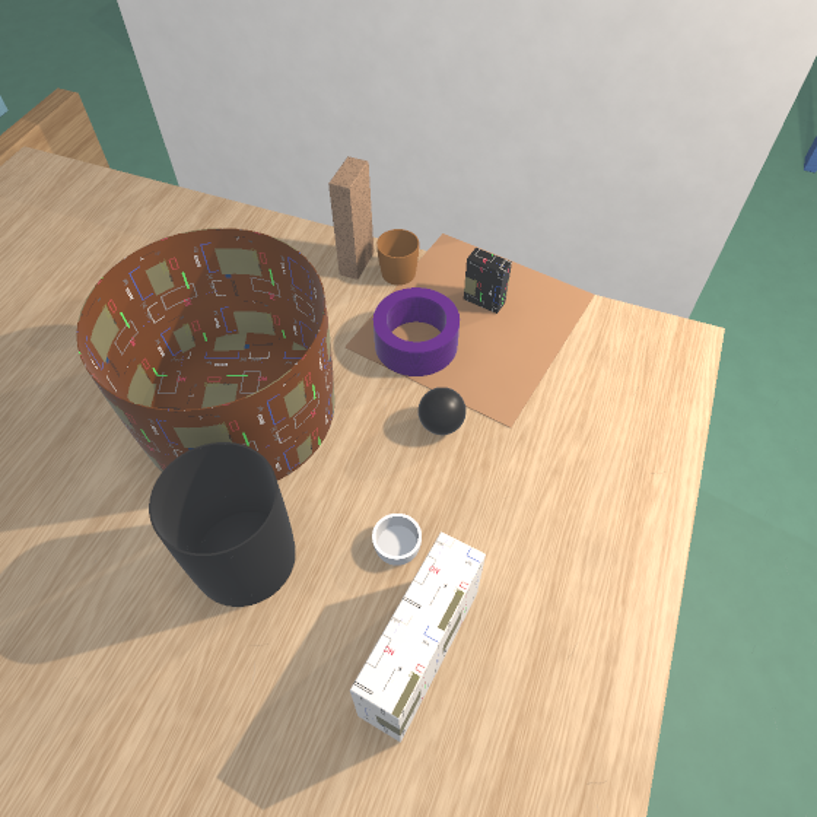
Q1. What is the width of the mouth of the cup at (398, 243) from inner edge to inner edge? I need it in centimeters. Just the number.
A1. 5.4

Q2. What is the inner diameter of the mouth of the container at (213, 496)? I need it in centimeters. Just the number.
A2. 11.1

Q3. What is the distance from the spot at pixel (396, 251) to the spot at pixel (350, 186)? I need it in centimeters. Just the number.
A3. 15.0

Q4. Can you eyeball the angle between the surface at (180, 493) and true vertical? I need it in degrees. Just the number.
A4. 0

